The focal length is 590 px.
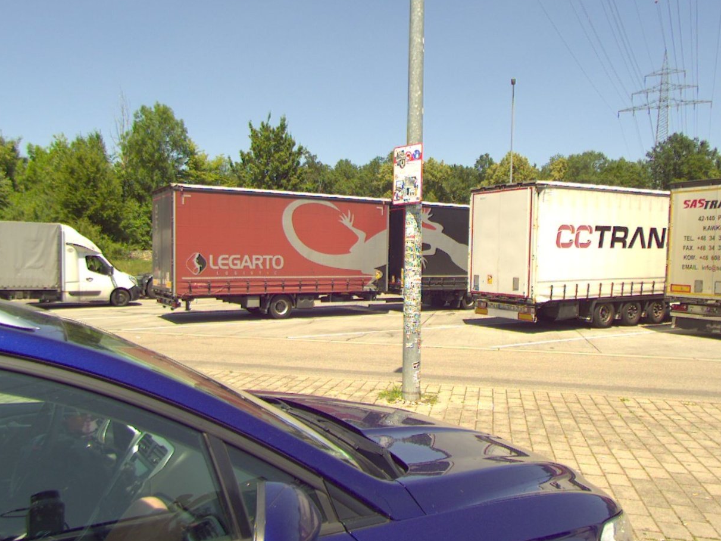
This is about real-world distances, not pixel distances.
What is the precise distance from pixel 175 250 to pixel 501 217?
9.52 metres

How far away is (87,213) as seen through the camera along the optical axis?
1457 inches

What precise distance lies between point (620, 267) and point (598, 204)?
217cm

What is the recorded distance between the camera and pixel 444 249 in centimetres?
2266

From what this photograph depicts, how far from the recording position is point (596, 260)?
17.5 m

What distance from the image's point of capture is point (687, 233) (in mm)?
16265

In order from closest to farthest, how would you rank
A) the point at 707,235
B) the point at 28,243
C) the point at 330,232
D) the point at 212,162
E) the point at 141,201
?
the point at 707,235 → the point at 330,232 → the point at 28,243 → the point at 141,201 → the point at 212,162

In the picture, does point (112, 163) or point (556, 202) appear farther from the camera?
point (112, 163)

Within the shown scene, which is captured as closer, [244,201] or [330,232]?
[244,201]

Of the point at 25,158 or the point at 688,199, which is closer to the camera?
the point at 688,199

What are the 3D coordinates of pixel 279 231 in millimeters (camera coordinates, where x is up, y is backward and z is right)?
(1207, -18973, -2652)

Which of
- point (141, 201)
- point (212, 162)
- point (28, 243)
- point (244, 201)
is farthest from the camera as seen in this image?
point (212, 162)

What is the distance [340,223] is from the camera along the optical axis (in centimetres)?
2019

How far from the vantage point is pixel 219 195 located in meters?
17.8

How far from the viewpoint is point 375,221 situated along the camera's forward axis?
2094 centimetres

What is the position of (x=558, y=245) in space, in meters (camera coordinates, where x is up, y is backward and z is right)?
(0.65, -16.69, 5.53)

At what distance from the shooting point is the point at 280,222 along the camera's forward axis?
19.0m

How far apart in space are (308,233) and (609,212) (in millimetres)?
9340

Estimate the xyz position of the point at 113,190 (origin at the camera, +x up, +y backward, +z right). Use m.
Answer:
(4.97, -37.60, -16.10)

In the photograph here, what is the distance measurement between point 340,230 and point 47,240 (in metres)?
11.2

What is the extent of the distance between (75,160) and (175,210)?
78.1ft

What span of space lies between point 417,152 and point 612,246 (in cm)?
1337

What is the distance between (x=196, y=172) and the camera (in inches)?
1693
